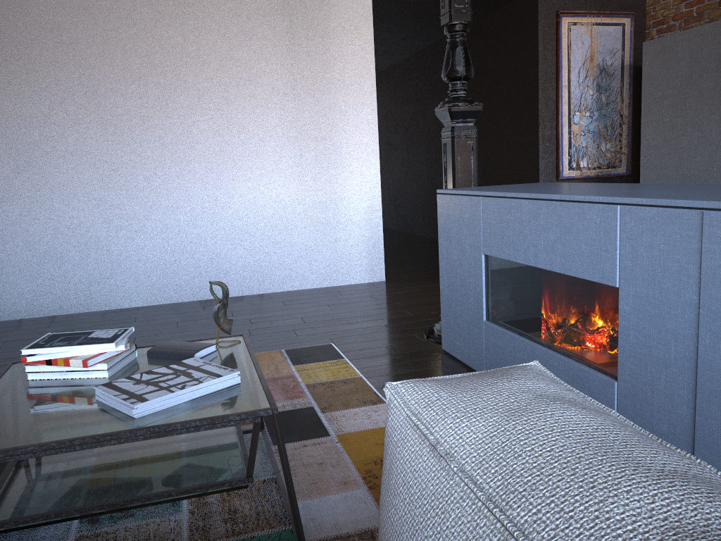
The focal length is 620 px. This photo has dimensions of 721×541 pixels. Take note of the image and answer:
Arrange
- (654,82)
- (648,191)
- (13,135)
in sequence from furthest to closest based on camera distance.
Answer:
1. (654,82)
2. (13,135)
3. (648,191)

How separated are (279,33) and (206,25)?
55 cm

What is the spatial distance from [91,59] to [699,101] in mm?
4321

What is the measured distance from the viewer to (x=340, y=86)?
16.5ft

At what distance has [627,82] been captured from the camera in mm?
5697

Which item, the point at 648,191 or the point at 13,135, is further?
the point at 13,135

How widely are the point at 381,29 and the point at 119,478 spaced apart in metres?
6.03

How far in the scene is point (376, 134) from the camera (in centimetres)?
517

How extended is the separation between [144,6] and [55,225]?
1728 millimetres

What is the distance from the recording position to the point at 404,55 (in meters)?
8.31

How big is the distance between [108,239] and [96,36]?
1.47m

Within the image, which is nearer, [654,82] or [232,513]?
[232,513]

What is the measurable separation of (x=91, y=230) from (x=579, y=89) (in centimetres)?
427

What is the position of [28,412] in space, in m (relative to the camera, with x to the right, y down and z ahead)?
(-0.83, 0.35, 1.57)

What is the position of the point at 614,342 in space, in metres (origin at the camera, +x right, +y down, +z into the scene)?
(0.79, 0.21, 1.94)

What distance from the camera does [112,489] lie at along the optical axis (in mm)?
1581

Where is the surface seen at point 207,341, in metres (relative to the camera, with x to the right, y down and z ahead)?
(-0.53, 0.23, 2.15)

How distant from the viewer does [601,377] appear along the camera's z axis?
78.3 inches

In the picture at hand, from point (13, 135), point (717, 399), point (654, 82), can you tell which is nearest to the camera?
point (717, 399)

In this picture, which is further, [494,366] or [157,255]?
[157,255]

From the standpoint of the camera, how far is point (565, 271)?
6.97ft

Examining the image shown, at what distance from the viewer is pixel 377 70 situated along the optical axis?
9.52m

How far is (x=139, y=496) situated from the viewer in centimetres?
149
